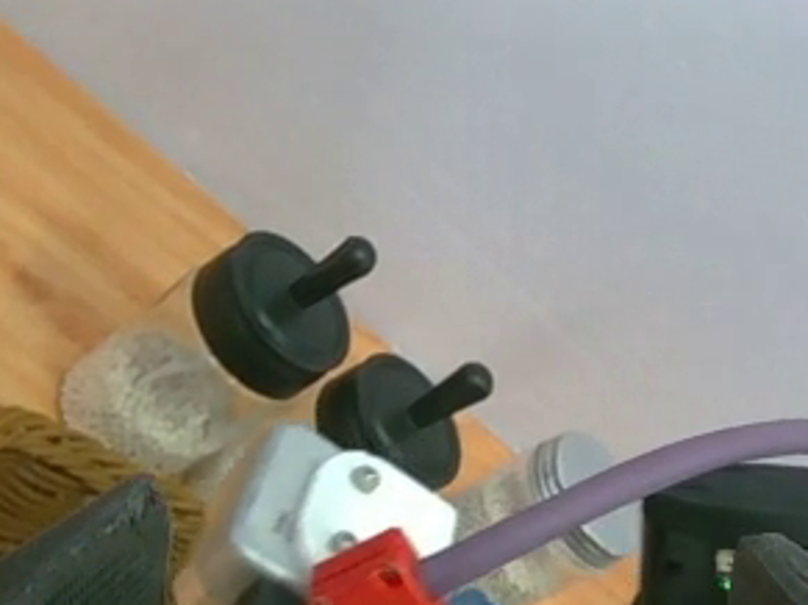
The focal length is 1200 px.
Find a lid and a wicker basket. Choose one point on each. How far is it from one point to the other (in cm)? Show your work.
Lid: at (267, 309), depth ≈ 44.6 cm
Wicker basket: at (6, 473), depth ≈ 40.3 cm
Offset in the image plane ≈ 10.0 cm
Depth offset = 44.6 - 40.3 = 4.3 cm
Total distance = √(offset in the image plane² + depth offset²) = √(10.0² + 4.3²) = 10.9 cm
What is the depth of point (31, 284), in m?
0.511
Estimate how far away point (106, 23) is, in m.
0.571
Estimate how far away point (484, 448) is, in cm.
73.8
